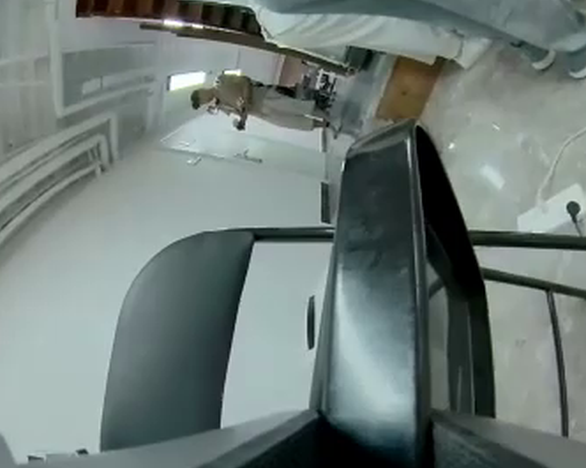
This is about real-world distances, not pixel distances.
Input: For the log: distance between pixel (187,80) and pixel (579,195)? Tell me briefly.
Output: Estimated: 460.1cm.
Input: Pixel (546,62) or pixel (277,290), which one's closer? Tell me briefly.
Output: Closer: pixel (546,62)
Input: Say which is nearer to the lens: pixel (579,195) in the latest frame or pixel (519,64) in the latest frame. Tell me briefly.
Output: Pixel (579,195) in the latest frame.
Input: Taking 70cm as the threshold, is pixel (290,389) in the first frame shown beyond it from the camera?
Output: yes
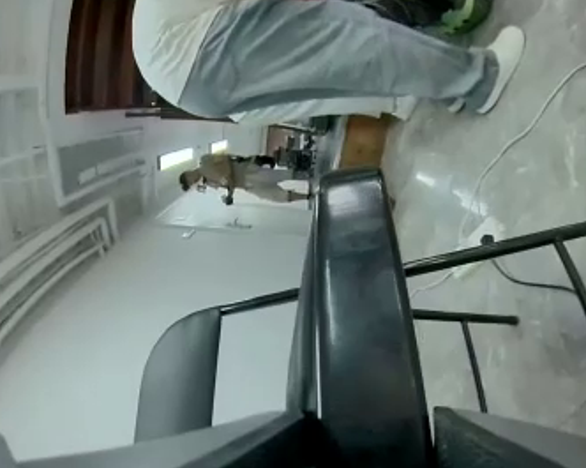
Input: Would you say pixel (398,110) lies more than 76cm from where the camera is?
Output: yes
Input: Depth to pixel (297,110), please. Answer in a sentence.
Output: The camera is 148.2cm from pixel (297,110).
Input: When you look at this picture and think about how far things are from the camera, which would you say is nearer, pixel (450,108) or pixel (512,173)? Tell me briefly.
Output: Looks like pixel (512,173).
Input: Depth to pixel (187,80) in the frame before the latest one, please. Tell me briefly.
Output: Roughly 382.3cm.
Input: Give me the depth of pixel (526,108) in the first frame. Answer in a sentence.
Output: Its depth is about 68.6cm.
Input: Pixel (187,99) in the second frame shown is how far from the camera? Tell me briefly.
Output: Depth: 74.6cm.
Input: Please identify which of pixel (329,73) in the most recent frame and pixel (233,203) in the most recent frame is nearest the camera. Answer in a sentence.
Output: That would be pixel (329,73) in the most recent frame.
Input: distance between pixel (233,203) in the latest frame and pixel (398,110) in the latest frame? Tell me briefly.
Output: Estimated: 319.1cm.
